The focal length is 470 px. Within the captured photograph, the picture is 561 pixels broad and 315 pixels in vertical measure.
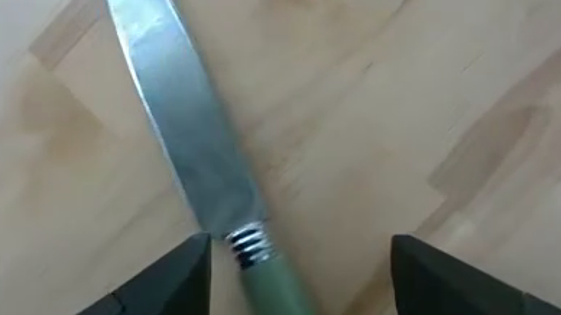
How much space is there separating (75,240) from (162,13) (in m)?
0.07

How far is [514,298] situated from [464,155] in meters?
0.05

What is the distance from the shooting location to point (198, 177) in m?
0.12

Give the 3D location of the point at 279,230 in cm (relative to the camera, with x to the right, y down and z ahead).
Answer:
(0.0, 1.8, 11.8)

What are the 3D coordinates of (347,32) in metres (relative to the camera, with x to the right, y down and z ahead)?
(0.018, -0.033, 0.125)

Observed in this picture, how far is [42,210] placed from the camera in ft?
0.41

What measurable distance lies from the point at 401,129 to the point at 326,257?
3.7 centimetres

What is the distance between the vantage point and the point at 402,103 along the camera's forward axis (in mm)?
120

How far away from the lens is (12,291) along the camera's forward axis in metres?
0.12

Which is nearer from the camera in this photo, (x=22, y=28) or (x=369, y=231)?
(x=369, y=231)

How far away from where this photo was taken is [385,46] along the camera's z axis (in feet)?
0.41

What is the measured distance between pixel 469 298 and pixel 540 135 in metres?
0.06

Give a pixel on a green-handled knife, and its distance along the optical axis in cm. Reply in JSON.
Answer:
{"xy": [226, 197], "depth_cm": 11.9}

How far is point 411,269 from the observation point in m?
0.09

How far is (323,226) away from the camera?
117 mm

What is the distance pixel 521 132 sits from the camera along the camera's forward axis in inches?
4.55
